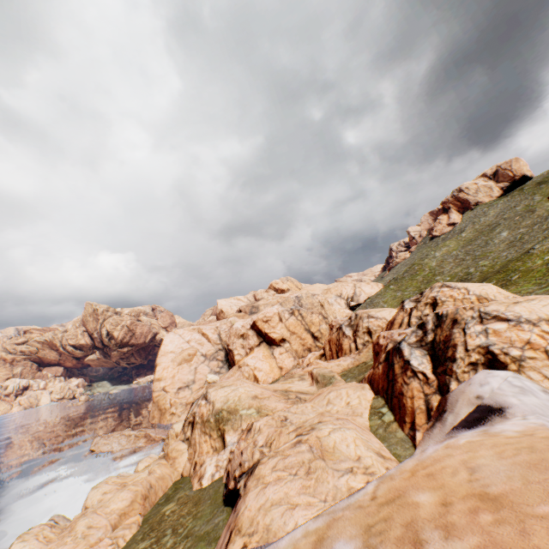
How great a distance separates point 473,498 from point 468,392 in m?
3.67

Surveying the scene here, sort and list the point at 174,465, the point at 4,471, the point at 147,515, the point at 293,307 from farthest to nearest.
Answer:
the point at 293,307 > the point at 4,471 > the point at 174,465 > the point at 147,515

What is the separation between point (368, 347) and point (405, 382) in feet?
74.9

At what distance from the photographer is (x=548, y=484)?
2.40 meters

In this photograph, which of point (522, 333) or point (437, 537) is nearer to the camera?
point (437, 537)

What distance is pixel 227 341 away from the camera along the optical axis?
2744 inches

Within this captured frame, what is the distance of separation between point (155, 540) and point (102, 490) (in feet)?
35.2

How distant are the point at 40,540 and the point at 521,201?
113526 millimetres

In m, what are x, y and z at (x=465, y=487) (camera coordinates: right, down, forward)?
(1.95, 2.17, 2.80)

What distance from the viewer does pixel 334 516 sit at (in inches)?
127

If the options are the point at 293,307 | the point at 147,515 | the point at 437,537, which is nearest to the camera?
the point at 437,537

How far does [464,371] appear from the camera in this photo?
14.4m

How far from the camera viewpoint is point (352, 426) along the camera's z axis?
15945mm

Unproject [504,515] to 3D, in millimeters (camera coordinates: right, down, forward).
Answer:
(1916, 2001, 2283)

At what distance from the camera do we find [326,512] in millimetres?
3381

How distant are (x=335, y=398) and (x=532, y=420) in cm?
1892

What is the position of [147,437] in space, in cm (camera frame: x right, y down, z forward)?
(-2085, 2661, 4494)

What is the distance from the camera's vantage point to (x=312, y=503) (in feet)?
36.5

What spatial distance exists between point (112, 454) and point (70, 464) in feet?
18.4

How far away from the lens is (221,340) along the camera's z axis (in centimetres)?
7250

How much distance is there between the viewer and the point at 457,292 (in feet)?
93.1

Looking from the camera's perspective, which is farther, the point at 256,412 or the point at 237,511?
the point at 256,412

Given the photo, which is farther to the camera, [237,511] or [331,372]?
[331,372]
